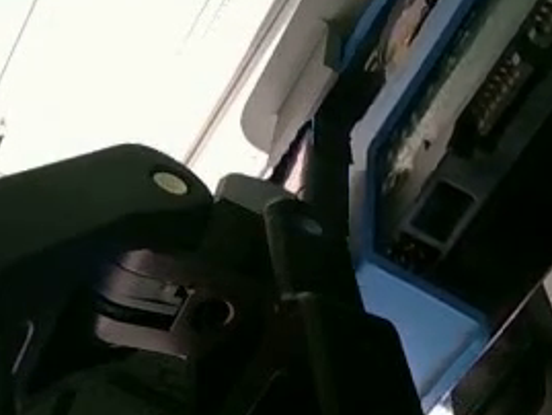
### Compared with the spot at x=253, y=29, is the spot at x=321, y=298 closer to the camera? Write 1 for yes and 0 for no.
1

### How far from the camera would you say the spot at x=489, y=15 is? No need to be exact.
12 cm

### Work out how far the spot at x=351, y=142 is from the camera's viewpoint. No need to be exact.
16 cm

